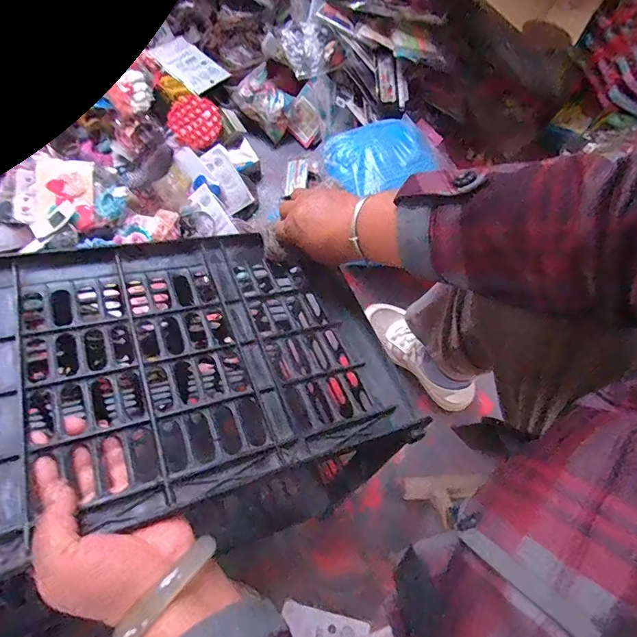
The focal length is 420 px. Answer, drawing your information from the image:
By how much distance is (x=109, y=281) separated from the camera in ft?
1.352

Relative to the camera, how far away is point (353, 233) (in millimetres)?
380

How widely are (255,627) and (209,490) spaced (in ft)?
0.308

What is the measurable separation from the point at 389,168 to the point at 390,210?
0.378 m

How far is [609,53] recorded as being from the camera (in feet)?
2.759

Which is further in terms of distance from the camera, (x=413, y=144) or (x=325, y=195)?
(x=413, y=144)

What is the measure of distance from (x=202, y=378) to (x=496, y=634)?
27.2 cm

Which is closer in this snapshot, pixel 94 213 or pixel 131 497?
pixel 131 497

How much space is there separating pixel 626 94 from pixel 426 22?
448 millimetres

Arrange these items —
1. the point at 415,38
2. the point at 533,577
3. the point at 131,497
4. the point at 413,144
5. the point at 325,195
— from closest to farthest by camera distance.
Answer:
1. the point at 533,577
2. the point at 131,497
3. the point at 325,195
4. the point at 413,144
5. the point at 415,38

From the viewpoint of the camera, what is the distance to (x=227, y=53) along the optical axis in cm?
91.7

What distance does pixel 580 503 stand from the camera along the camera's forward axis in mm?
197

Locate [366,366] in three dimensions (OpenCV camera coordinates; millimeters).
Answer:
(49, 49, 419)

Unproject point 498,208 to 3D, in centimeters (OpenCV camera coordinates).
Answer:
(12.8, -7.8, 29.5)

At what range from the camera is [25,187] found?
31.08 inches

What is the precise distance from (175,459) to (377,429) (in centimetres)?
17.4

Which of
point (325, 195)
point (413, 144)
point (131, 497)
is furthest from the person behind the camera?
point (413, 144)

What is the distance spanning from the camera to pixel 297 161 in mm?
880

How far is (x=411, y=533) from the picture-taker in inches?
27.71

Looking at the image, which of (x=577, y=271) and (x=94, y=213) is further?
(x=94, y=213)

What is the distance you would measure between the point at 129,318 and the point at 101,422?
0.103 m

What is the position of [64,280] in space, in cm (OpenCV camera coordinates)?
(-24.2, -3.6, 39.6)

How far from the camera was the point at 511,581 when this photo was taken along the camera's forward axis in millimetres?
201
